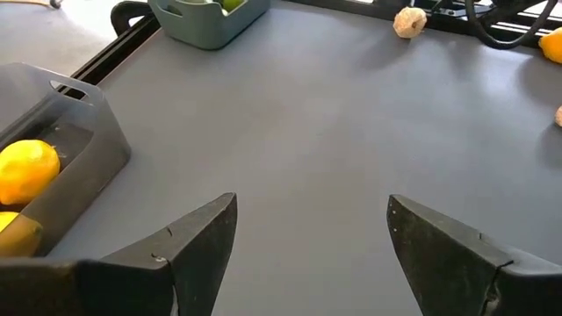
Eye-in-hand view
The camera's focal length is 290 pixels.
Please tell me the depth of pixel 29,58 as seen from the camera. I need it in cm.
approximately 175.7cm

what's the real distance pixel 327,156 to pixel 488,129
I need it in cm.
approximately 20.5cm

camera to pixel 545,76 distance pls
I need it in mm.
approximately 397mm

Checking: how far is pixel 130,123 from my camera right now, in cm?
approximately 35.8cm

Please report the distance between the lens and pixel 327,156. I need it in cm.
approximately 32.3cm

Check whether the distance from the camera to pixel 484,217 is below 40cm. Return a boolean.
true

